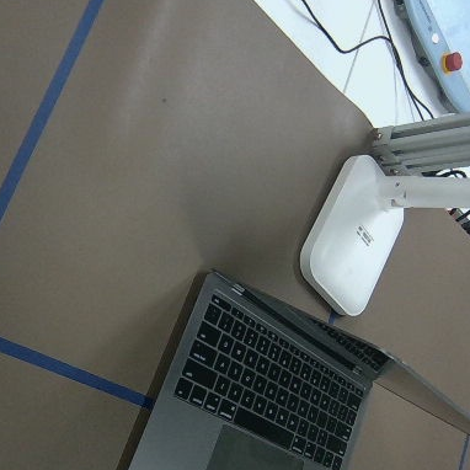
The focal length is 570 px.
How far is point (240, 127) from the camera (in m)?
0.556
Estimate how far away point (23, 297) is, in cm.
42.9
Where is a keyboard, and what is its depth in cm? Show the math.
Pixel: (246, 375)
Opposite edges: (252, 432), (293, 345)
Apparent size = sqrt((293 - 252)^2 + (432 - 345)^2) = 96 px
Real size ≈ 10.1 cm
Distance = focal length * real size / apparent size = 570 * 10.1 / 96 = 60.0 cm
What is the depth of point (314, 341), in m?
0.629
